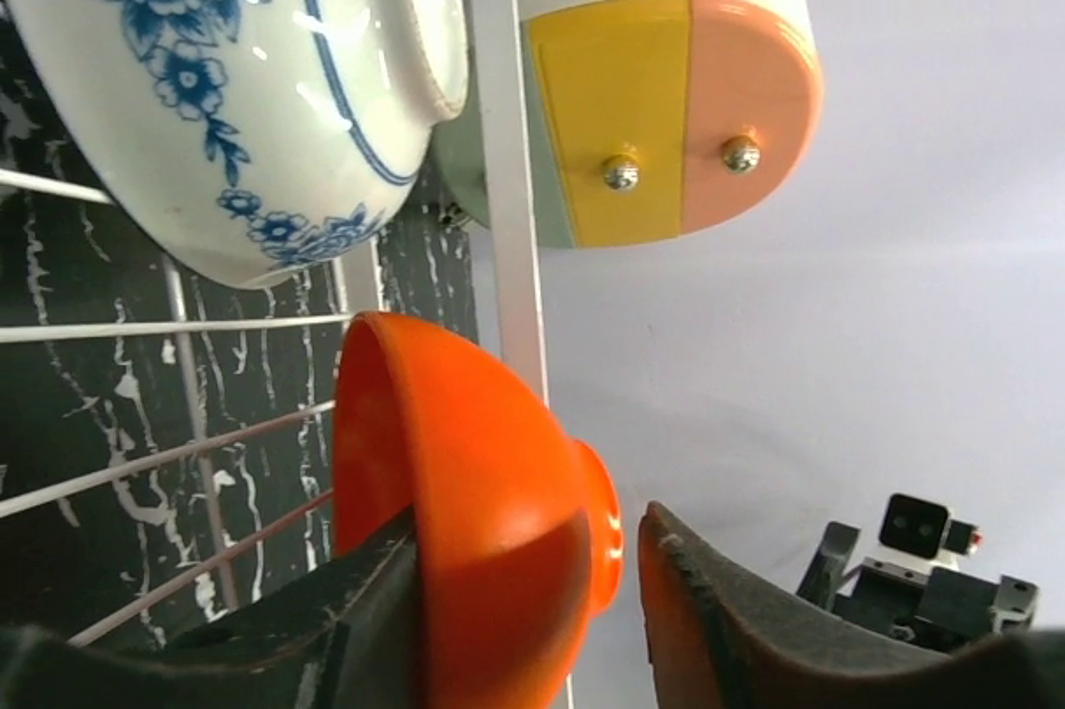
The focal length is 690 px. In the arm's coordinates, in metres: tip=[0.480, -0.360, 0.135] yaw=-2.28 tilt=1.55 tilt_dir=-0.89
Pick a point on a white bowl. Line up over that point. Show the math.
White bowl: pixel (258, 130)
Where the gripper would land: (47, 534)
Gap right in the image ≈ -0.062 m, ignoring height (the point only appears right of the landing spot because of the viewpoint)
Gap up in the image ≈ 0.054 m
Image right, in the arm's axes = (cos(yaw), sin(yaw)) = (cos(-2.28), sin(-2.28)) = (-0.651, -0.759)
Image up, in the arm's axes = (-sin(yaw), cos(yaw)) = (0.759, -0.651)
Move = gap right × image right + gap up × image up = -0.062 × (-0.651, -0.759) + 0.054 × (0.759, -0.651) = (0.081, 0.012) m
New position = tip + move = (0.480, -0.360) + (0.081, 0.012) = (0.561, -0.348) m
Distance to move = √(0.081² + 0.012²) = 0.082 m
Lined up already (within 0.02 m)? 0.082 ≥ 0.02, so no
